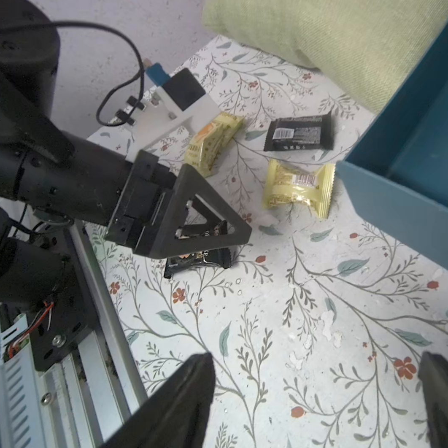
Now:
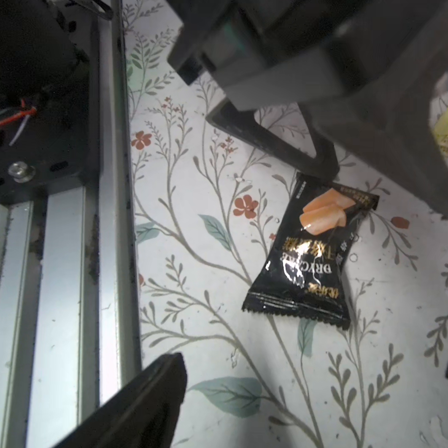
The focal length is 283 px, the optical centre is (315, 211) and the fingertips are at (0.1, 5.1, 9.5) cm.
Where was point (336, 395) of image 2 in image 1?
[243, 367]
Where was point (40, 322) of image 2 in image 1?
[96, 409]
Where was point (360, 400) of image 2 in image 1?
[255, 363]
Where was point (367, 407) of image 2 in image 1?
[259, 365]
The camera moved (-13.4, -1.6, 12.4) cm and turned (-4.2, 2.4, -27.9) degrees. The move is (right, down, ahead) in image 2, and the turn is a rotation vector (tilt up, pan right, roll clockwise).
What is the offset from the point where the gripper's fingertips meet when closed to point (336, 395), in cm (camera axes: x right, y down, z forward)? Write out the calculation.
Match in image 1: (243, 367)
Lens distortion: small
Corrected for the turn = (243, 367) rotated by (4.2, -2.4, 27.9) degrees = (174, 291)
Shift in x = 174 − 336 = -162 px
Pixels from centre = 174 − 315 = -141 px
Depth = (focal length × move right − pixels from centre × move ahead) ÷ shift = (283 × (-13.4) − (-141) × 12.4) ÷ (-162) = (-3792.2 − (-1748.4)) ÷ (-162) = -2043.8 ÷ (-162) = 12.6 cm
Right of the camera ≈ 0.9 cm
Down from the camera ≈ 7.7 cm
Offset = (right, down, depth) − fingertips = (0.9, 7.7, 12.6) − (0.1, 5.1, 9.5) = (0.8, 2.6, 3.1) cm
Would the fingertips close on that exact spot? no
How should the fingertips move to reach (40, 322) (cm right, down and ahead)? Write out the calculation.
Match in image 1: (96, 409)
Lens distortion: small, but non-square pixels can throw off triangulation
Estimated depth ≈ 14.5 cm
Right of the camera ≈ -14.1 cm
Down from the camera ≈ 5.3 cm
Offset = (right, down, depth) − fingertips = (-14.1, 5.3, 14.5) − (0.1, 5.1, 9.5) = (-14.2, 0.2, 5.0) cm
Would the fingertips close on that exact spot? no
